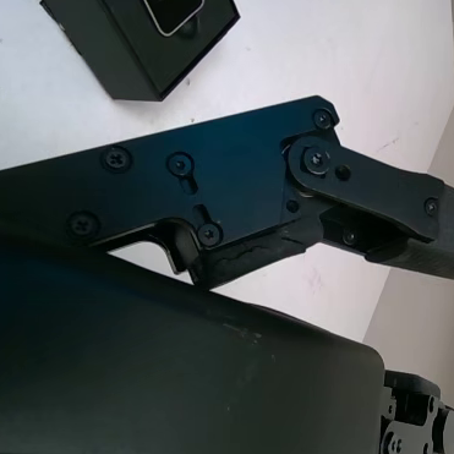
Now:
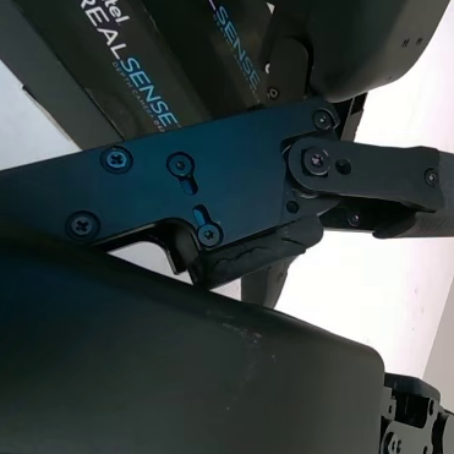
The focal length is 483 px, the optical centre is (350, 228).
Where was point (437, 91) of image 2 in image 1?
[394, 66]
